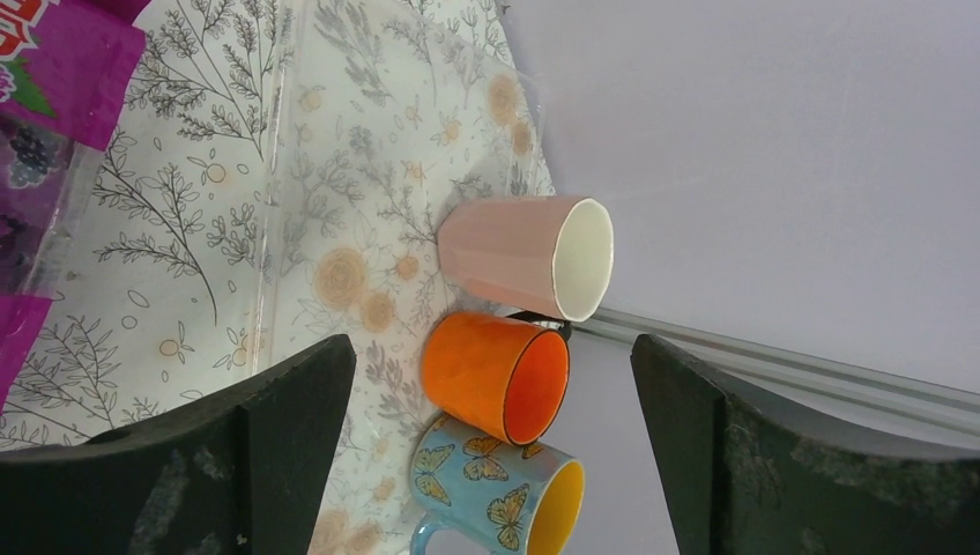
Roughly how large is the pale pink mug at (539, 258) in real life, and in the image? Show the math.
Actual span ≈ 12.5 cm
Endpoints: (439, 258), (613, 258)
Span in pixels = 613 - 439 = 174 px
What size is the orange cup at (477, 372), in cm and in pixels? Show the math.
Actual span ≈ 11.4 cm
Endpoints: (423, 357), (564, 396)
Span in pixels = sqrt((564 - 423)^2 + (396 - 357)^2) = 146 px
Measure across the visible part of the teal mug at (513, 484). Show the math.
Actual span ≈ 13.4 cm
Endpoints: (410, 484), (584, 484)
Span in pixels = 584 - 410 = 174 px
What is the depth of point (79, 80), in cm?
14.9
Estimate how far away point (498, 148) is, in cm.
41.7
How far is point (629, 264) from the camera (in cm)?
53.0
